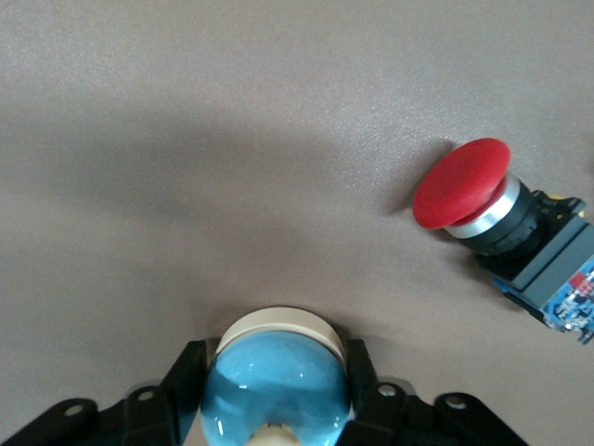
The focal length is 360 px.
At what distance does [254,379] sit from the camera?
0.413 ft

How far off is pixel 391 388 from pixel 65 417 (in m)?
0.095

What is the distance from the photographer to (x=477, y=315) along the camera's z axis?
157 mm

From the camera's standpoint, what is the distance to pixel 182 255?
14.9cm

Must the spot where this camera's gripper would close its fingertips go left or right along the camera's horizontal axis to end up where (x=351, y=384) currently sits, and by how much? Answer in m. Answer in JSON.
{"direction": "right", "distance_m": 0.031}

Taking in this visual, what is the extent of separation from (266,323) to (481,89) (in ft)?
0.408

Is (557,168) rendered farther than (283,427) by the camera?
Yes

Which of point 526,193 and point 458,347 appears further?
point 458,347

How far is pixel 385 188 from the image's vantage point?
0.145 m

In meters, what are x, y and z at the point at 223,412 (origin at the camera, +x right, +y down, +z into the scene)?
(-0.027, 0.066, 0.126)

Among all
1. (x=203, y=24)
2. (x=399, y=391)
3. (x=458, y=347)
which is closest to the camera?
(x=399, y=391)

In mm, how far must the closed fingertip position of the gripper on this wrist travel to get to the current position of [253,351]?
35

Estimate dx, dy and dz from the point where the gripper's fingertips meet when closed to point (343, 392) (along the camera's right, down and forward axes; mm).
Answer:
(27, 3, -31)

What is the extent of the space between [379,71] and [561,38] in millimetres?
70

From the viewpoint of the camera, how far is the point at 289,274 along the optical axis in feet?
0.498

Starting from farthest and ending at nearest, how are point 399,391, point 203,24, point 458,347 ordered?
point 458,347, point 203,24, point 399,391

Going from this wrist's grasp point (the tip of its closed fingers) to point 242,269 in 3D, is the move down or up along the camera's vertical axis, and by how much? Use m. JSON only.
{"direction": "up", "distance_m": 0.041}

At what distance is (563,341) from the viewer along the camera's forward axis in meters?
0.160

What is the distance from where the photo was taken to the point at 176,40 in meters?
0.133

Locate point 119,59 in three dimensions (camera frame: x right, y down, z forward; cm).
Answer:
(-6.8, -6.2, 13.4)

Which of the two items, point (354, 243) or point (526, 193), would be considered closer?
point (526, 193)

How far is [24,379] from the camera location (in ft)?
0.523

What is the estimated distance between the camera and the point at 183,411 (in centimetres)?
12.2

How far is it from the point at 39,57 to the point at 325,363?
156mm

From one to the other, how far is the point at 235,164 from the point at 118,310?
0.081 metres

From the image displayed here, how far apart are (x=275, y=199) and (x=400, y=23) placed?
8.1 cm

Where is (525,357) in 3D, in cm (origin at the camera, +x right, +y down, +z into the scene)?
(10.3, 6.0, 16.2)
